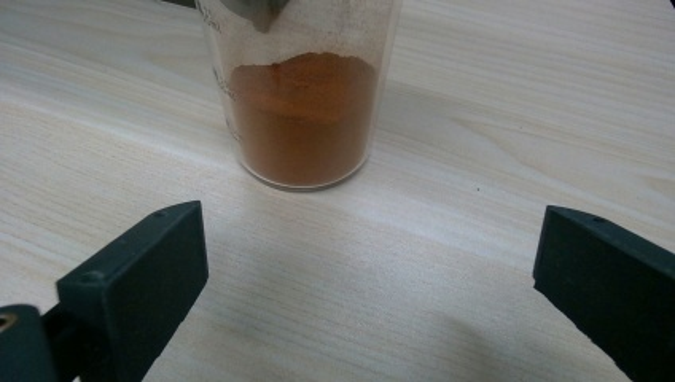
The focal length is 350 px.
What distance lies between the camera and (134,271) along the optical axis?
62mm

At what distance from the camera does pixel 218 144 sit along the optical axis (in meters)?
0.188

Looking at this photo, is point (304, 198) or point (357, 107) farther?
point (304, 198)

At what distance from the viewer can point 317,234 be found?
0.525 feet

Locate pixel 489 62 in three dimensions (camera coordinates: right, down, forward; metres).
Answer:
(0.114, -0.096, 0.258)

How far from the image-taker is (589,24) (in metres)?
0.306

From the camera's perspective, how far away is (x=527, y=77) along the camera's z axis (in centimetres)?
25.1

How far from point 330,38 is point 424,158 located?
0.331 ft

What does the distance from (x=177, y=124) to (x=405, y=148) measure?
0.130m

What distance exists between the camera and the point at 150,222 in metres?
0.075

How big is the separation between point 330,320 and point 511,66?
0.757ft

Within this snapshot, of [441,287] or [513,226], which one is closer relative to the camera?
[441,287]

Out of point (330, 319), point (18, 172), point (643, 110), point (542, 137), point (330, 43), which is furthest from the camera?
point (643, 110)

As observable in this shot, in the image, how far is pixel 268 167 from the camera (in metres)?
0.164

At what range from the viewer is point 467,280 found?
15.2 centimetres

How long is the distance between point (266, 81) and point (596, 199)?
182mm

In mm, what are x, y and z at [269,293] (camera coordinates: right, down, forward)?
(-27, 42, 142)

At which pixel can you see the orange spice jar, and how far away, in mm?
[298, 102], 131 mm
